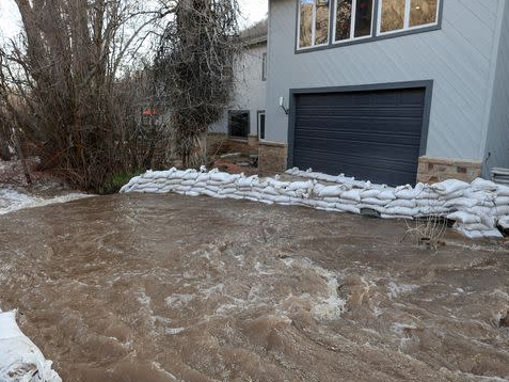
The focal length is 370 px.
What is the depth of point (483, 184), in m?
4.543
